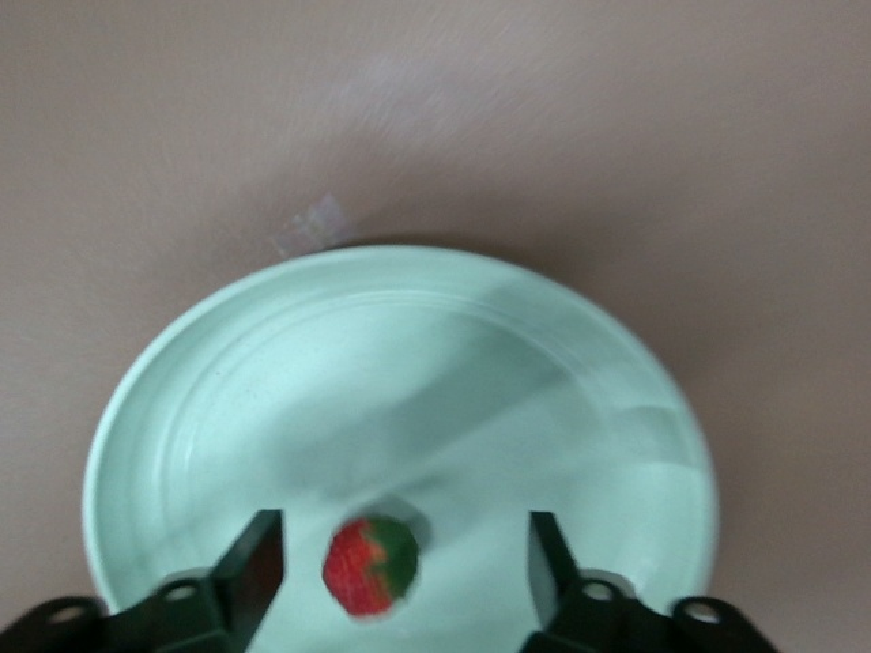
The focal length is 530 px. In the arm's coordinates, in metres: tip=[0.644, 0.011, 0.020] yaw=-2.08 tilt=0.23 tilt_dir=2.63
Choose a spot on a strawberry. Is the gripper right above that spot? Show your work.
Strawberry: pixel (370, 565)
Going straight down, the gripper lands at: (410, 484)
Gap right in the image ≈ -0.012 m
Gap up in the image ≈ -0.014 m
Image right, in the arm's axes = (cos(yaw), sin(yaw)) = (cos(-2.08), sin(-2.08)) = (-0.487, -0.873)
Image up, in the arm's axes = (-sin(yaw), cos(yaw)) = (0.873, -0.487)
Move = gap right * image right + gap up * image up = -0.012 * (-0.487, -0.873) + (-0.014) * (0.873, -0.487) = (-0.006, 0.017) m
New position = tip + move = (0.644, 0.011) + (-0.006, 0.017) = (0.638, 0.028) m
Length of the move = sqrt((-0.006)^2 + 0.017^2) = 0.018 m
Lined up (within 0.02 m)? 0.018 < 0.02, so yes
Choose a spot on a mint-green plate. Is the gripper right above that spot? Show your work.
Mint-green plate: pixel (440, 381)
Going straight down, the gripper lands at: (410, 484)
Gap right in the image ≈ 0.012 m
Gap up in the image ≈ 0.039 m
Image right, in the arm's axes = (cos(yaw), sin(yaw)) = (cos(-2.08), sin(-2.08)) = (-0.487, -0.873)
Image up, in the arm's axes = (-sin(yaw), cos(yaw)) = (0.873, -0.487)
Move = gap right * image right + gap up * image up = 0.012 * (-0.487, -0.873) + 0.039 * (0.873, -0.487) = (0.028, -0.029) m
New position = tip + move = (0.644, 0.011) + (0.028, -0.029) = (0.672, -0.018) m
Length of the move = sqrt(0.028^2 + (-0.029)^2) = 0.040 m
Lined up (within 0.02 m)? 0.040 >= 0.02, so no
